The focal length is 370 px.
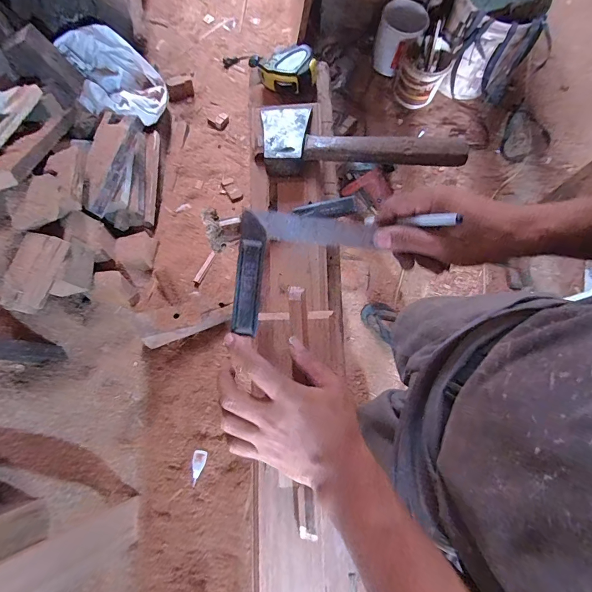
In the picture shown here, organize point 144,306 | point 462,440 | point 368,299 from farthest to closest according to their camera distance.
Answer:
point 368,299 → point 144,306 → point 462,440

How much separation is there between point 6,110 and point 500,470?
124.9 cm

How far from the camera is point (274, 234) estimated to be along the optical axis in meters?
0.373

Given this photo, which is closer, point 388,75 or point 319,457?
point 319,457

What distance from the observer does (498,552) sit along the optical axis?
242 millimetres

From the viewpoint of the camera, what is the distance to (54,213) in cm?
89.6

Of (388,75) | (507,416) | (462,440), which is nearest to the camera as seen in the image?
(507,416)

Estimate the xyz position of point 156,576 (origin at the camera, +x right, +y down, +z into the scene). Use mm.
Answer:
(-340, 681, 892)

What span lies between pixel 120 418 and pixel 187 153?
0.983 metres

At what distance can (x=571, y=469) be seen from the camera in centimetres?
21.3

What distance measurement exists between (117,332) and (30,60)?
0.839m

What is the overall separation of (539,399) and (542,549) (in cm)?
9.1

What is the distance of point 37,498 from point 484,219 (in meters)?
1.123

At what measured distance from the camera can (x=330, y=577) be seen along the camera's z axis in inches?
14.77

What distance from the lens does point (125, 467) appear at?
3.124ft

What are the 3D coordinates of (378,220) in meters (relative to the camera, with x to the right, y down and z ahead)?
(0.086, -0.078, 0.382)

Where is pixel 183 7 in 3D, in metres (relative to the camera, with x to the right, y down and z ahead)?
(-0.477, -1.227, 1.562)

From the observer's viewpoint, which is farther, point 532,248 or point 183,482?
point 183,482

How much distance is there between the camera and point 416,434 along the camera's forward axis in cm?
42.0

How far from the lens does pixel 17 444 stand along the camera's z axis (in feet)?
2.833

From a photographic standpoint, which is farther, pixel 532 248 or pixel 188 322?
pixel 188 322

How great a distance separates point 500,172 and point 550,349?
141.2 centimetres

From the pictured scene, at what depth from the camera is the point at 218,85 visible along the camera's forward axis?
60.61 inches
